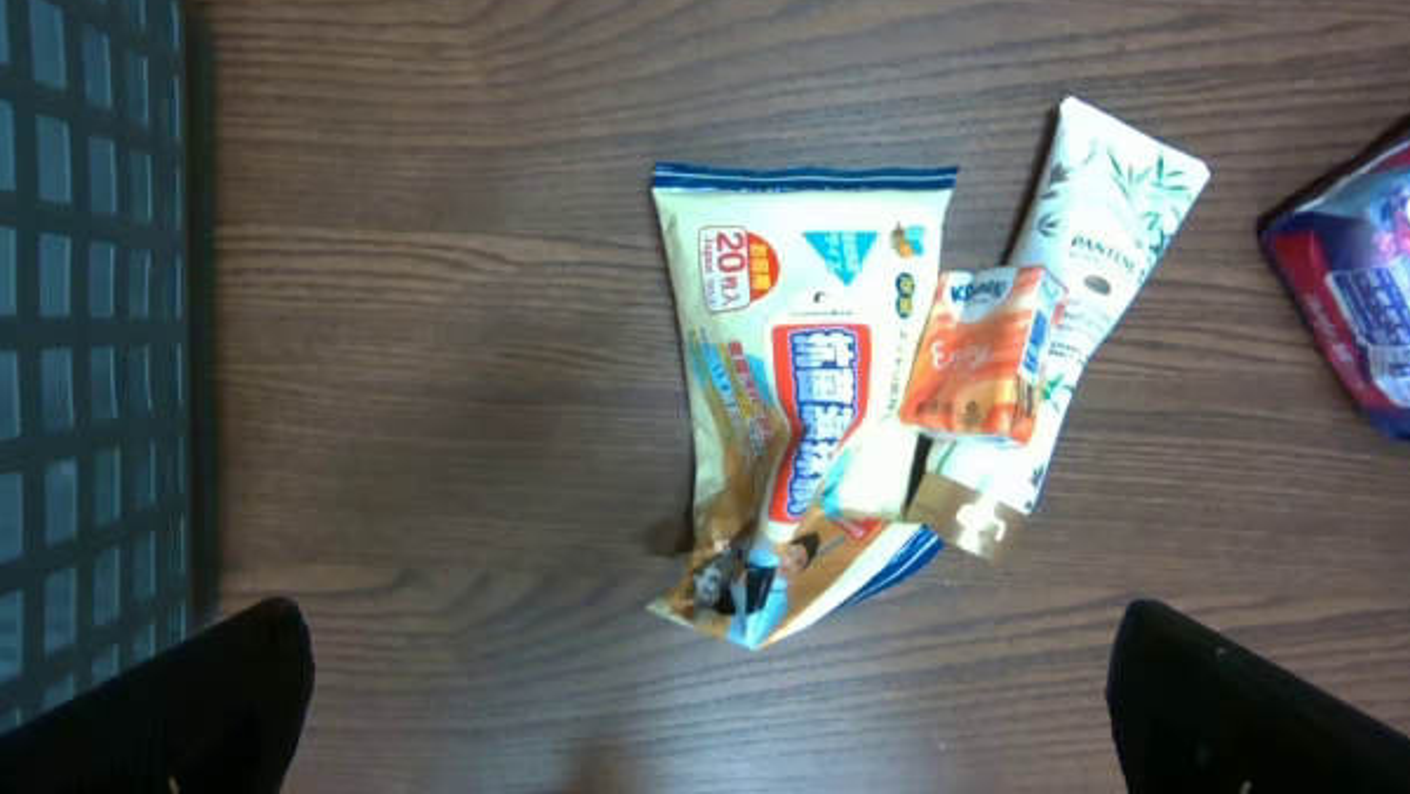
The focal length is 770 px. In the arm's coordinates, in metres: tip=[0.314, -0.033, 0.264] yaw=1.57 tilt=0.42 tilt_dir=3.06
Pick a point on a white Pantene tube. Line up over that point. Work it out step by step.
White Pantene tube: pixel (1119, 186)
Spot straight below the gripper: (672, 423)
Gap right in the image ≈ 0.200 m
Gap up in the image ≈ 0.111 m
Image right, in the arm's axes = (cos(yaw), sin(yaw)) = (cos(1.57), sin(1.57)) = (0.001, 1.000)
Image up, in the arm's axes = (-sin(yaw), cos(yaw)) = (-1.000, 0.001)
Move = gap right × image right + gap up × image up = 0.200 × (0.001, 1.000) + 0.111 × (-1.000, 0.001) = (-0.111, 0.200) m
New position = tip + move = (0.314, -0.033) + (-0.111, 0.200) = (0.203, 0.167) m
Distance to move = √((-0.111)² + 0.200²) = 0.229 m
Lined up already (within 0.02 m)? 0.229 ≥ 0.02, so no
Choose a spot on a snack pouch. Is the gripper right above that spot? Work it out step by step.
Snack pouch: pixel (800, 243)
Spot straight below the gripper: (672, 423)
Gap right in the image ≈ 0.053 m
Gap up in the image ≈ 0.082 m
Image right, in the arm's axes = (cos(yaw), sin(yaw)) = (cos(1.57), sin(1.57)) = (0.001, 1.000)
Image up, in the arm's axes = (-sin(yaw), cos(yaw)) = (-1.000, 0.001)
Move = gap right × image right + gap up × image up = 0.053 × (0.001, 1.000) + 0.082 × (-1.000, 0.001) = (-0.082, 0.053) m
New position = tip + move = (0.314, -0.033) + (-0.082, 0.053) = (0.232, 0.020) m
Distance to move = √((-0.082)² + 0.053²) = 0.098 m
Lined up (within 0.02 m)? 0.098 ≥ 0.02, so no
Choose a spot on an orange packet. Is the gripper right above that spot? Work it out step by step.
Orange packet: pixel (971, 395)
Spot straight below the gripper: (672, 423)
Gap right in the image ≈ 0.128 m
Gap up in the image ≈ 0.017 m
Image right, in the arm's axes = (cos(yaw), sin(yaw)) = (cos(1.57), sin(1.57)) = (0.001, 1.000)
Image up, in the arm's axes = (-sin(yaw), cos(yaw)) = (-1.000, 0.001)
Move = gap right × image right + gap up × image up = 0.128 × (0.001, 1.000) + 0.017 × (-1.000, 0.001) = (-0.017, 0.128) m
New position = tip + move = (0.314, -0.033) + (-0.017, 0.128) = (0.297, 0.095) m
Distance to move = √((-0.017)² + 0.128²) = 0.129 m
Lined up (within 0.02 m)? 0.129 ≥ 0.02, so no
